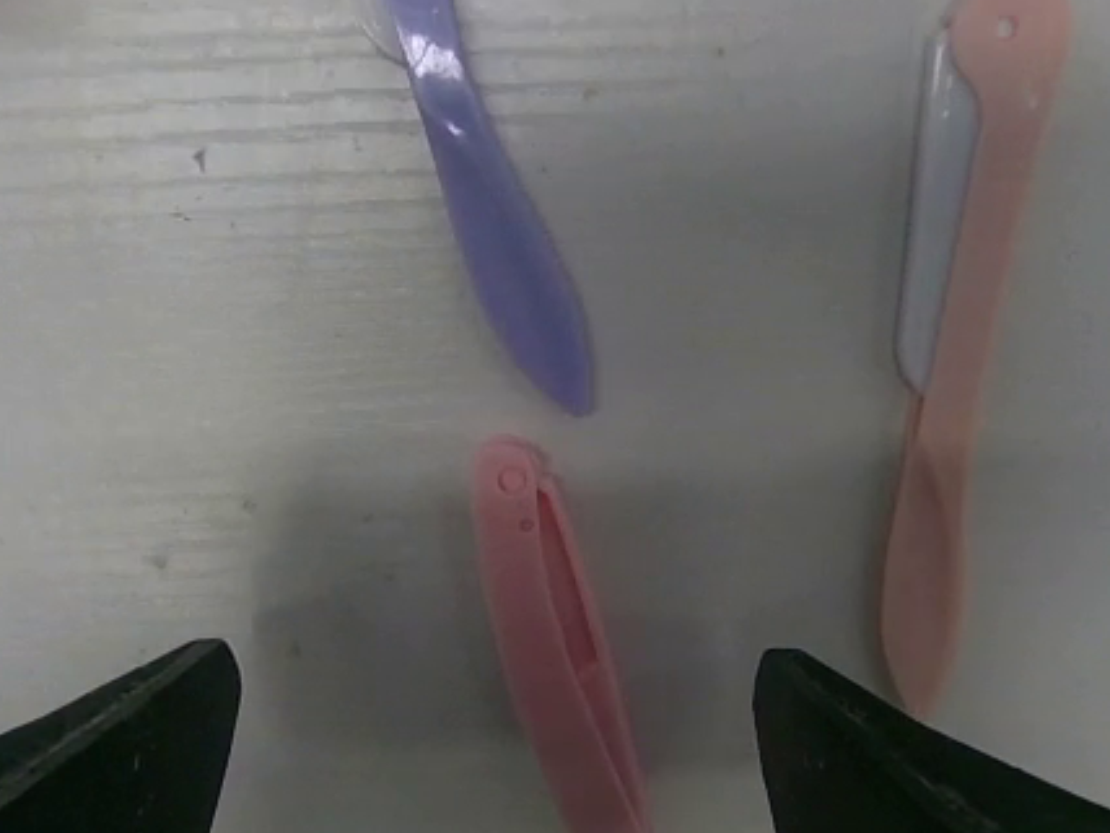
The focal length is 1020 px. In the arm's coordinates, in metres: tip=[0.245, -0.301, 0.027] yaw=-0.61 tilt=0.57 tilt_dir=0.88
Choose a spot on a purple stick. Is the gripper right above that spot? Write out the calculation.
Purple stick: at (488, 195)
Where the gripper would land: (493, 639)
Error right in the picture ~ 0.000 m
Error up in the picture ~ 0.065 m
Picture right, in the arm's axes = (cos(yaw), sin(yaw)) = (cos(-0.61), sin(-0.61)) = (0.820, -0.573)
Picture up, in the arm's axes = (-sin(yaw), cos(yaw)) = (0.573, 0.820)
Move = error right * picture right + error up * picture up = 0.000 * (0.820, -0.573) + 0.065 * (0.573, 0.820) = (0.037, 0.053) m
New position = tip + move = (0.245, -0.301) + (0.037, 0.053) = (0.282, -0.248) m
Distance to move = sqrt(0.037**2 + 0.053**2) = 0.065 m
Lined up (within 0.02 m)? 0.065 >= 0.02, so no
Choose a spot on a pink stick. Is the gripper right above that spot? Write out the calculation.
Pink stick: at (566, 681)
Where the gripper would land: (493, 639)
Error right in the picture ~ 0.012 m
Error up in the picture ~ -0.008 m
Picture right, in the arm's axes = (cos(yaw), sin(yaw)) = (cos(-0.61), sin(-0.61)) = (0.820, -0.573)
Picture up, in the arm's axes = (-sin(yaw), cos(yaw)) = (0.573, 0.820)
Move = error right * picture right + error up * picture up = 0.012 * (0.820, -0.573) + (-0.008) * (0.573, 0.820) = (0.005, -0.013) m
New position = tip + move = (0.245, -0.301) + (0.005, -0.013) = (0.250, -0.314) m
Distance to move = sqrt(0.005**2 + (-0.013)**2) = 0.014 m
Lined up (within 0.02 m)? 0.014 < 0.02, so yes
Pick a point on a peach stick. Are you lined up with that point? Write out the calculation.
Peach stick: at (958, 354)
Where the gripper would land: (493, 639)
Error right in the picture ~ 0.067 m
Error up in the picture ~ 0.044 m
Picture right, in the arm's axes = (cos(yaw), sin(yaw)) = (cos(-0.61), sin(-0.61)) = (0.820, -0.573)
Picture up, in the arm's axes = (-sin(yaw), cos(yaw)) = (0.573, 0.820)
Move = error right * picture right + error up * picture up = 0.067 * (0.820, -0.573) + 0.044 * (0.573, 0.820) = (0.080, -0.002) m
New position = tip + move = (0.245, -0.301) + (0.080, -0.002) = (0.325, -0.303) m
Distance to move = sqrt(0.080**2 + (-0.002)**2) = 0.080 m
Lined up (within 0.02 m)? 0.080 >= 0.02, so no
